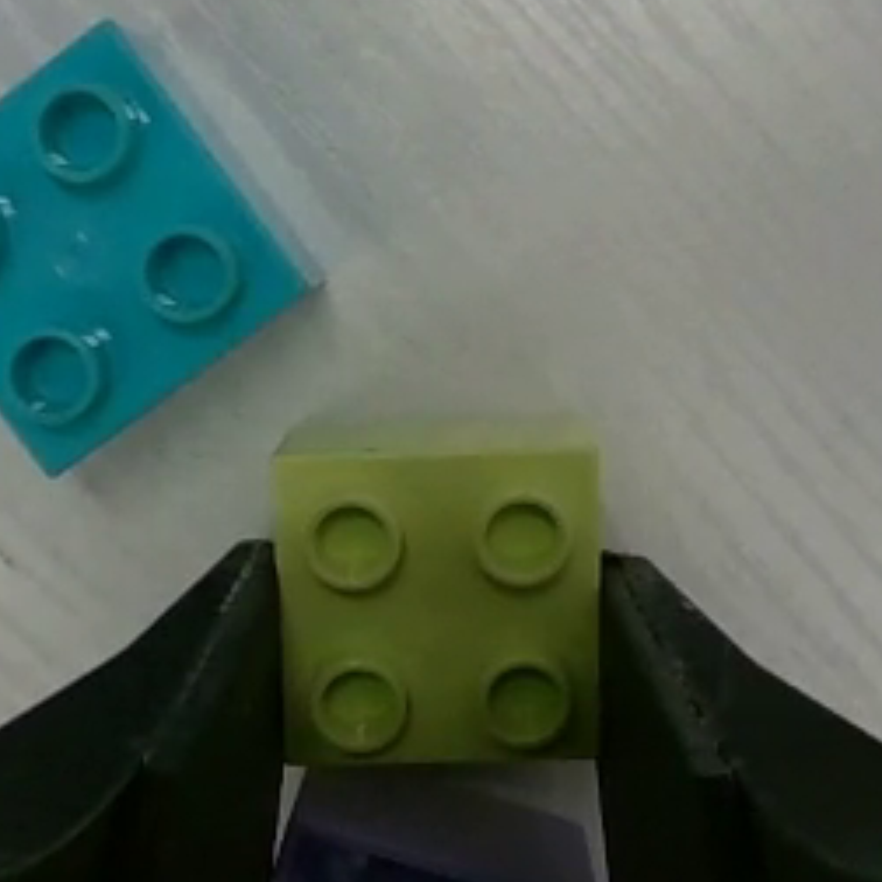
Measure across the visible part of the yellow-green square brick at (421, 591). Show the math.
Real size: about 3.0 cm
Opposite edges: (280, 596), (595, 587)
Size in pixels = sqrt((595 - 280)^2 + (596 - 587)^2) = 315 px
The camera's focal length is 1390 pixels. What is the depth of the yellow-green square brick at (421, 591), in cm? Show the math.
Distance = focal length * real size / size in pixels = 1390 * 3.0 / 315 = 13.2 cm
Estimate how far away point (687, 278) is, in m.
0.145
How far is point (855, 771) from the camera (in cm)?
8.5
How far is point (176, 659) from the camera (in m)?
0.109
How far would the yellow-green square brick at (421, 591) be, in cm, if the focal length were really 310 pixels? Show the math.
Distance = focal length * real size / size in pixels = 310 * 3.0 / 315 = 3.0 cm
